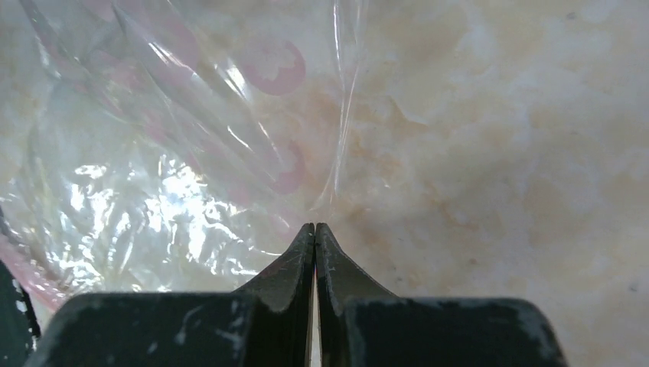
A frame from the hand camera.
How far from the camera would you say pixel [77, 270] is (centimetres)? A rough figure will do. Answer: 24
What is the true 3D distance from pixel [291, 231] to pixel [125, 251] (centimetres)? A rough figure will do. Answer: 13
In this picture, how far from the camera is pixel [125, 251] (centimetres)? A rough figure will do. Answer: 23
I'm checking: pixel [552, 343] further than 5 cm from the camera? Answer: no
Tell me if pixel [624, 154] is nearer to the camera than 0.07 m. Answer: no
